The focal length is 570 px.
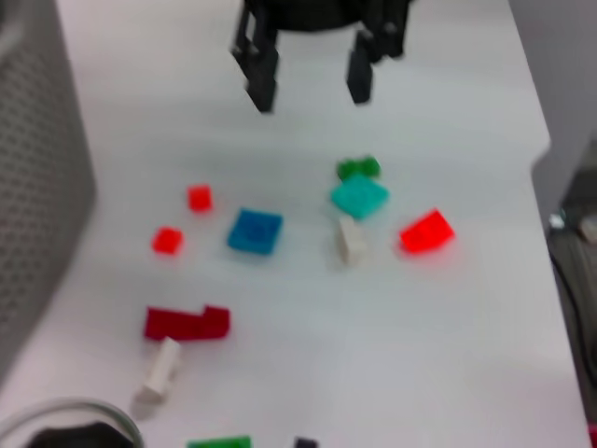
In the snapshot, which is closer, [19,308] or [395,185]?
[19,308]

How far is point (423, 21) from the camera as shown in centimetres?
67.8

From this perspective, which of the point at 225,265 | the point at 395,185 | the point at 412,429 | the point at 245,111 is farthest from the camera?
the point at 245,111

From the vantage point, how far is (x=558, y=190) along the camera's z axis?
1.037m

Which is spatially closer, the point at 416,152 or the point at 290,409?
the point at 290,409

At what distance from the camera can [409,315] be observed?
350 millimetres

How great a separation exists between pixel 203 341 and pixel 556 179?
2.875ft

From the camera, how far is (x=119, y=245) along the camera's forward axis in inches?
15.36

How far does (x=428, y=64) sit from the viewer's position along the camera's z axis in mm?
596

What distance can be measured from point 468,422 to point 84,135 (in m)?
0.295

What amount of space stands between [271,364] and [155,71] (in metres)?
0.368

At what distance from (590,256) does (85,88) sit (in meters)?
1.227

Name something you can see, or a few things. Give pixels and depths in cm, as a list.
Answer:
- blue block [255,231]: 38.9 cm
- white counter [448,355]: 32.9 cm

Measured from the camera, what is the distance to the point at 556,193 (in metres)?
1.041

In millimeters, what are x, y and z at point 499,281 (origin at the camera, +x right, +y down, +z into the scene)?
(135, 35, 373)

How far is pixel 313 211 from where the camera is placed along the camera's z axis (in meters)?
0.422

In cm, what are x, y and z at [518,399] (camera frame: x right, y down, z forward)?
(12.2, 9.3, 31.0)

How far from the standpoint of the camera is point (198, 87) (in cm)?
55.4
